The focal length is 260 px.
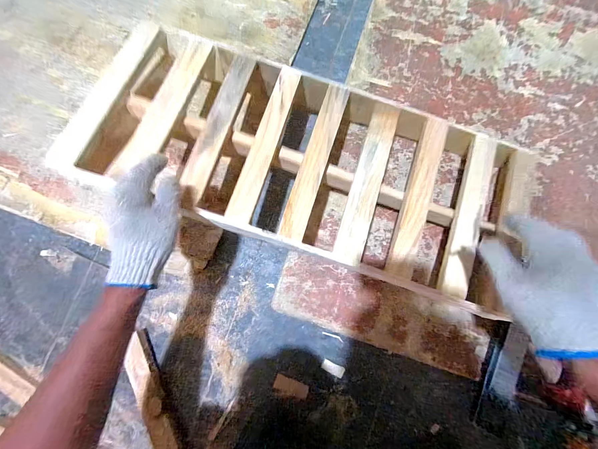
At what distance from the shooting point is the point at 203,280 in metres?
0.498

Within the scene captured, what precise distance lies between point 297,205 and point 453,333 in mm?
363

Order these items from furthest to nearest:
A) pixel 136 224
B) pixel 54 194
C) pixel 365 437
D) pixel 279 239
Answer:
pixel 54 194, pixel 365 437, pixel 279 239, pixel 136 224

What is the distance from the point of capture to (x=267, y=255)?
0.508 m

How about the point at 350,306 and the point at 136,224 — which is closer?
the point at 136,224

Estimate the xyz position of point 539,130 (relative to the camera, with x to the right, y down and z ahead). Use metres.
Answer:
(0.485, -0.189, 0.528)

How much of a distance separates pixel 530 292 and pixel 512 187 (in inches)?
10.08

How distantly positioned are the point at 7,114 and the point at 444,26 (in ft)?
3.100

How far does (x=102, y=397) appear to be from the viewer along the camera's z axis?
27.5 centimetres

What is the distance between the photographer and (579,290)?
25.3 cm

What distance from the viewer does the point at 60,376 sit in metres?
0.254

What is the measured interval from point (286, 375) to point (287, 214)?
0.991 feet

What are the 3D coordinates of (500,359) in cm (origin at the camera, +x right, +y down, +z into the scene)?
(33.4, 22.4, 43.4)

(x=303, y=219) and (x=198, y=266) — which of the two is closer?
(x=303, y=219)

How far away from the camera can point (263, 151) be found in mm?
404

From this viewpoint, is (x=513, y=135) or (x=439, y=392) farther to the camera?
(x=513, y=135)

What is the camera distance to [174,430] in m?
0.460

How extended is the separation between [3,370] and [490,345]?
88.9cm

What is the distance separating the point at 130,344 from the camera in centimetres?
44.9

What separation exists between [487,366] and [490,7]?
0.737 meters

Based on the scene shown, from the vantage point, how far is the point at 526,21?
22.61 inches

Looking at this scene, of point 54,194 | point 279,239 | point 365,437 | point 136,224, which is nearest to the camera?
point 136,224

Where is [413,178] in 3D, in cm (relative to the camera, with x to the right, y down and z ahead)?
(18.7, -7.4, 42.7)
